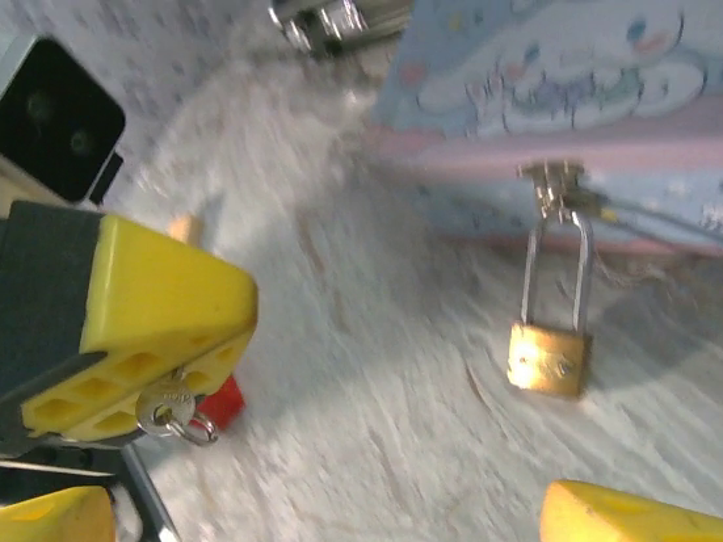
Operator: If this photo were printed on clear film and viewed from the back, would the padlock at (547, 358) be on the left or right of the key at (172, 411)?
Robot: left
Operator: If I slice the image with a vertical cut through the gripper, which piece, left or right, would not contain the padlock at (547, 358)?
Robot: left
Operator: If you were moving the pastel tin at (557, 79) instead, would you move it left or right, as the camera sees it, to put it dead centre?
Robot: left
